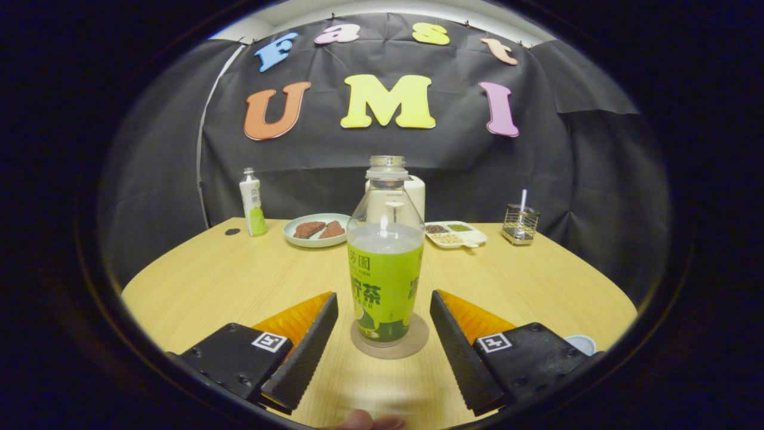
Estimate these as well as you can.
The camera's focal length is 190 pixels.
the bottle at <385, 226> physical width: 5.5 cm
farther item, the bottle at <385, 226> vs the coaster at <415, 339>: the coaster
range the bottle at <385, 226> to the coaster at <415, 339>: 16.8 cm
